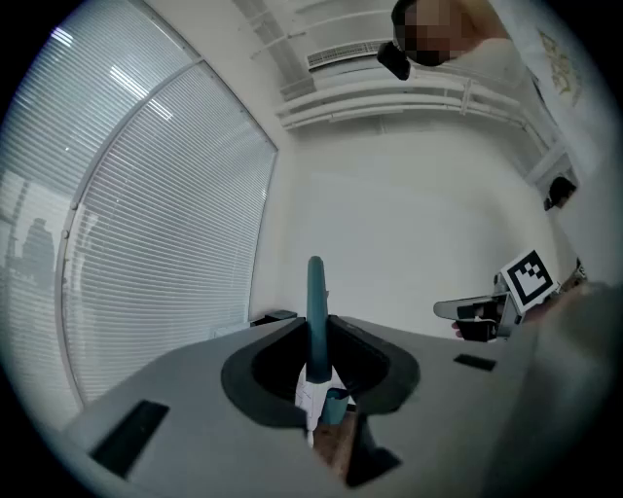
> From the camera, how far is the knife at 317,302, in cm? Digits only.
11.0
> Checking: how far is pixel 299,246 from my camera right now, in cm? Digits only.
126.8
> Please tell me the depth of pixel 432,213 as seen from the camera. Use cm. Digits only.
93.5
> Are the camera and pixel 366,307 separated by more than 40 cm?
yes
